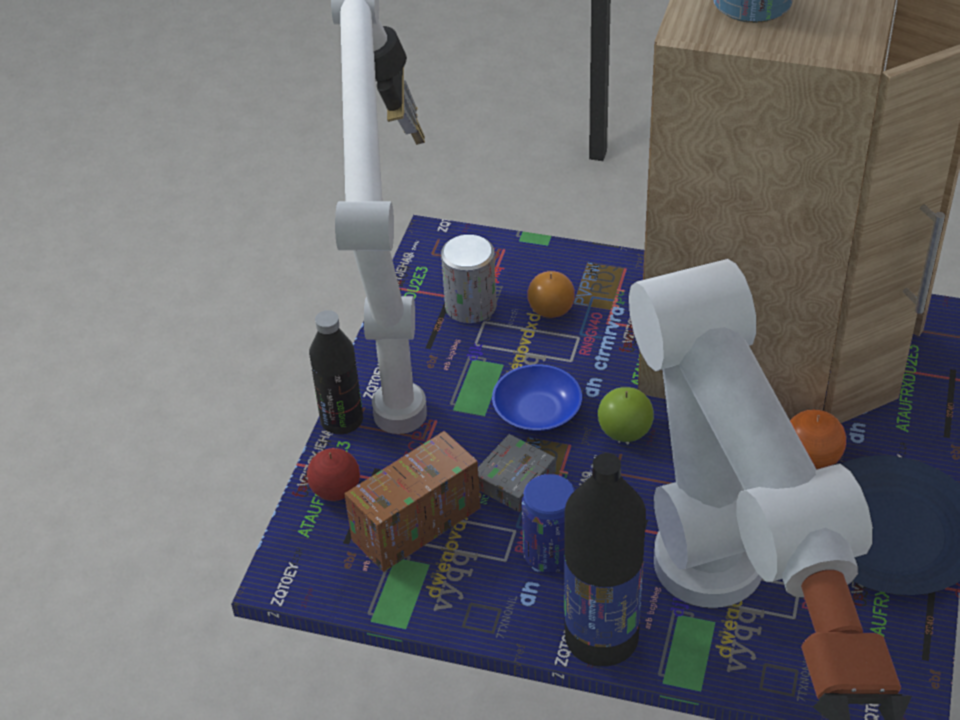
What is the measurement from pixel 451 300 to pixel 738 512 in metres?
0.648

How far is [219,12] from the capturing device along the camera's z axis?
4345 mm

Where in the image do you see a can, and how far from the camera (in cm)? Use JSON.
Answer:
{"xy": [469, 278], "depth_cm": 218.8}

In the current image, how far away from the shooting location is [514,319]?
88.87 inches

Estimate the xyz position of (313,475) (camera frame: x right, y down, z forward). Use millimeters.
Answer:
(-211, 146, 2000)

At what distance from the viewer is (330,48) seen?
13.788 ft

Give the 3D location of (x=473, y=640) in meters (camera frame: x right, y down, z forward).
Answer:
(-0.008, 0.333, 1.875)

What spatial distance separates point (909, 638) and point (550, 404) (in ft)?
1.847

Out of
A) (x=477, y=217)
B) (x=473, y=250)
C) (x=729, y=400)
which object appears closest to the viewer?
(x=729, y=400)

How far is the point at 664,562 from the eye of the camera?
190.1 cm

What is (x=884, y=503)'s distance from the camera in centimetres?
199.1

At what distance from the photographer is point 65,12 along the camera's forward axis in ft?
14.353

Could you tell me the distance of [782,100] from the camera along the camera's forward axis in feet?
5.736

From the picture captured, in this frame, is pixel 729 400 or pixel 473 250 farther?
pixel 473 250

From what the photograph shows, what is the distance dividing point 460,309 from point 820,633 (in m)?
0.818

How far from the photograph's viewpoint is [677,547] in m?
1.853

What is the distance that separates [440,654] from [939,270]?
6.631ft

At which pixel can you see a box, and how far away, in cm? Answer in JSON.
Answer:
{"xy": [513, 470], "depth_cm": 202.0}

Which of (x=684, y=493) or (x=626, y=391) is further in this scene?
(x=626, y=391)
